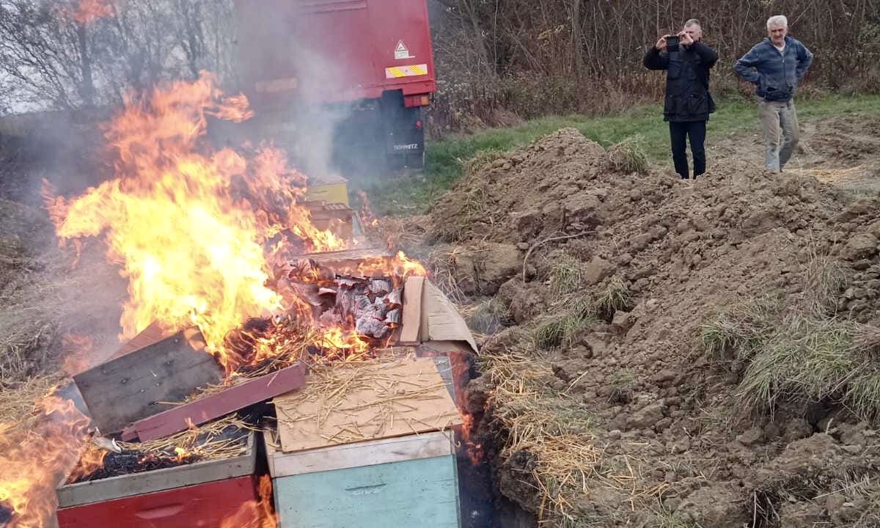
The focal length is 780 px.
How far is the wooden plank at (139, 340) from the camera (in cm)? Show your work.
Opposite edges: (111, 359), (158, 323)
Actual size ≈ 35.6 cm
Size in the image = √((158 - 111)² + (359 - 323)²) = 59 px
Distance = focal length × actual size / size in the image = 780 × 35.6 / 59 = 470.6 cm
